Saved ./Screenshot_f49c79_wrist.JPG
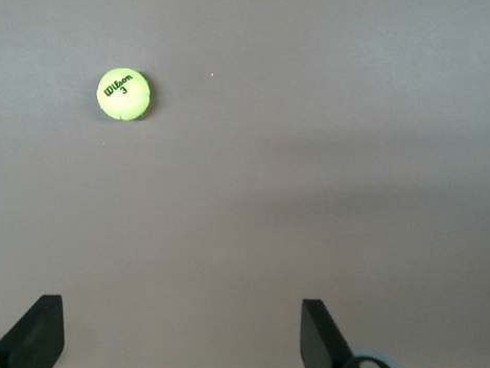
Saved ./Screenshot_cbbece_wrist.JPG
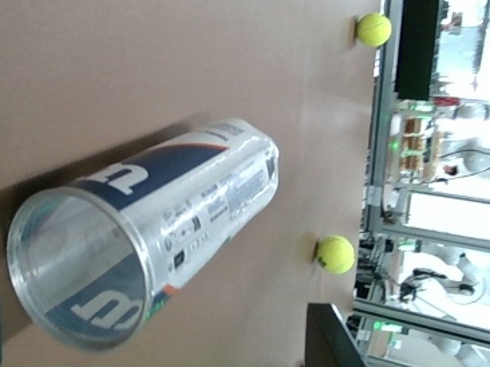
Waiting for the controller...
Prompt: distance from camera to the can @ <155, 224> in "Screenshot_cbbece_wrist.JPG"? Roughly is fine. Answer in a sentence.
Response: The can @ <155, 224> in "Screenshot_cbbece_wrist.JPG" appears at a camera distance of 24 centimetres.

